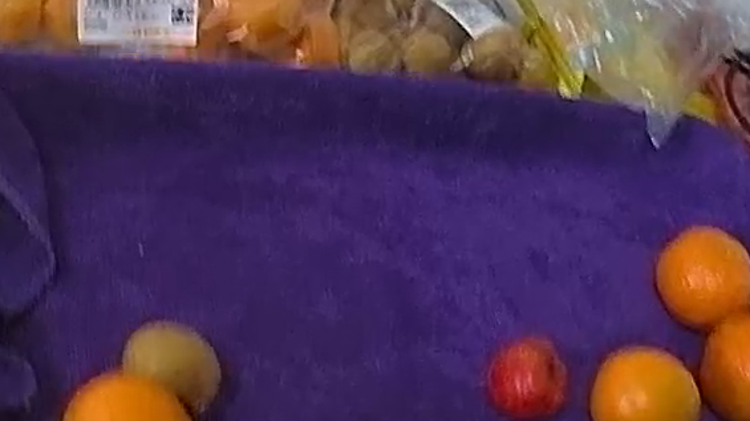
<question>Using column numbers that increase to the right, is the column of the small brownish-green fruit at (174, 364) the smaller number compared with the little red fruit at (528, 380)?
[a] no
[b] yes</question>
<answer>b</answer>
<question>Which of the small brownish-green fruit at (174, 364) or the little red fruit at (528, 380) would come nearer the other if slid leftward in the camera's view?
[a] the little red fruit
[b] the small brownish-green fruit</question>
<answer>a</answer>
